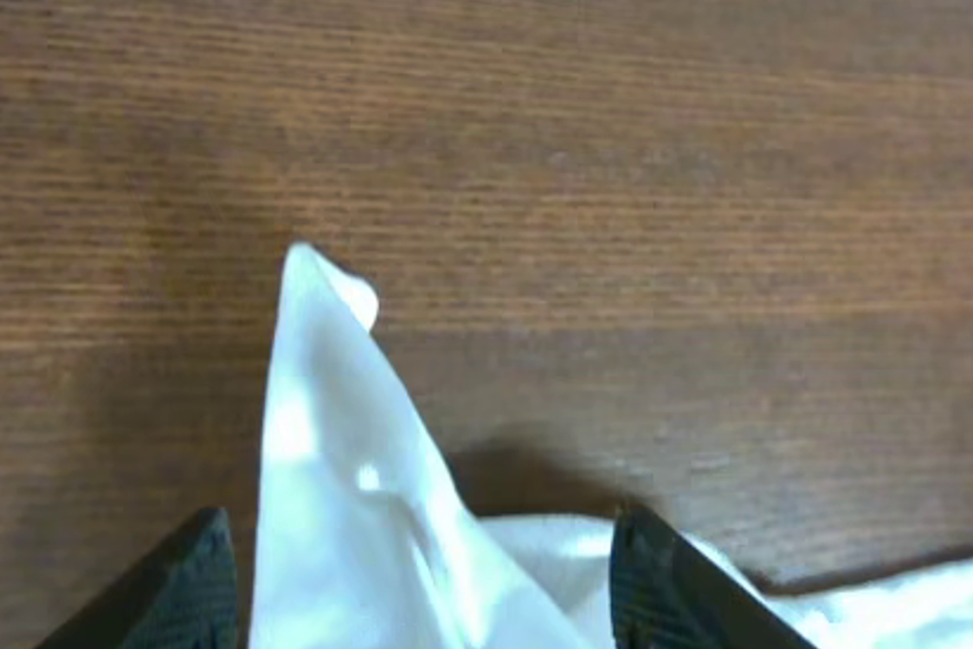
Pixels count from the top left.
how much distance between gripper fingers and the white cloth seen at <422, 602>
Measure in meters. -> Around 0.06m to the white cloth seen at <422, 602>.
